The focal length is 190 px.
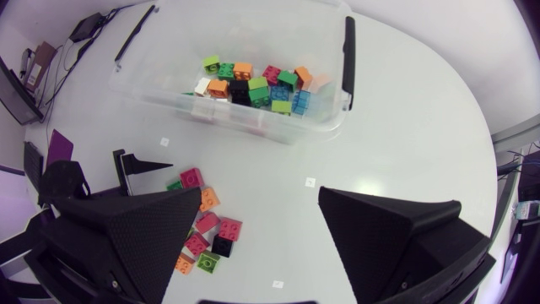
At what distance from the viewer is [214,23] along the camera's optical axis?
264 mm

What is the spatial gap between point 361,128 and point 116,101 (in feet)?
1.850

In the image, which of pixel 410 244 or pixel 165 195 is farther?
pixel 165 195

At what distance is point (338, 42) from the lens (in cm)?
18.0

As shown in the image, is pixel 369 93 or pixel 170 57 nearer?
pixel 170 57

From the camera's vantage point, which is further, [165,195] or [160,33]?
[160,33]

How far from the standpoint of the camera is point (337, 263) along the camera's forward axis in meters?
0.272

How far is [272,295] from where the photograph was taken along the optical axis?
0.268 metres

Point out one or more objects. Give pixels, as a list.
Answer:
- container [278,133]

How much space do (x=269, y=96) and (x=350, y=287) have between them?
0.390 metres

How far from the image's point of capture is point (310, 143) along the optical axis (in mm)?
323

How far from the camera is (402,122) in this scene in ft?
1.041

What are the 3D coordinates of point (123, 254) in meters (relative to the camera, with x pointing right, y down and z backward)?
(-0.041, 0.033, -0.038)

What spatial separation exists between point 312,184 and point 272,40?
24.5cm

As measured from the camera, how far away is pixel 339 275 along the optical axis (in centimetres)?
26.6

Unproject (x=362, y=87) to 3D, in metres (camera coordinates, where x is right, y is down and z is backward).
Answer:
(0.202, -0.111, -0.339)

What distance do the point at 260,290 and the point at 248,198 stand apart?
0.180 m

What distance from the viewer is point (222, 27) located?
272 millimetres
